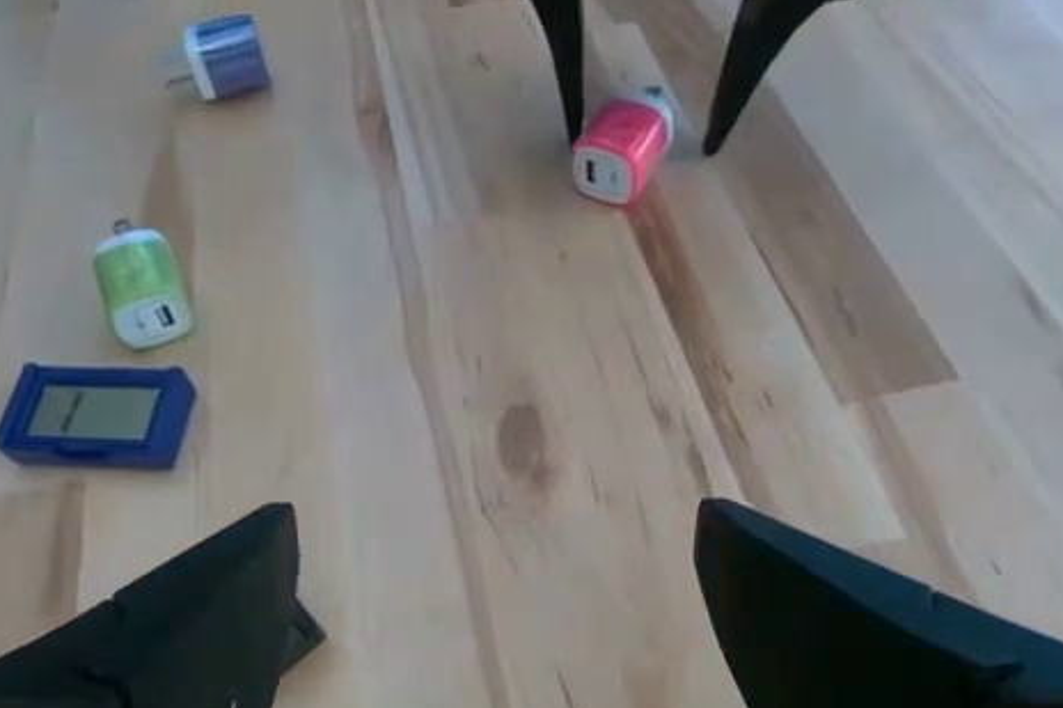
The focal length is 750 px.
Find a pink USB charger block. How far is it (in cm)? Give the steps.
Pixel: (621, 147)
Edge pixels: (590, 195), (658, 92)
Size in the image = sqrt((658 - 590)**2 + (195 - 92)**2) = 123 px
True size ~ 4.9 cm
Distance from the camera = focal length * true size / size in the image = 750 * 4.9 / 123 = 29.9 cm
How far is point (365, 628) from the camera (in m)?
0.230
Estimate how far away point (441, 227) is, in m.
0.313
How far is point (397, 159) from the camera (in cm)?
33.7
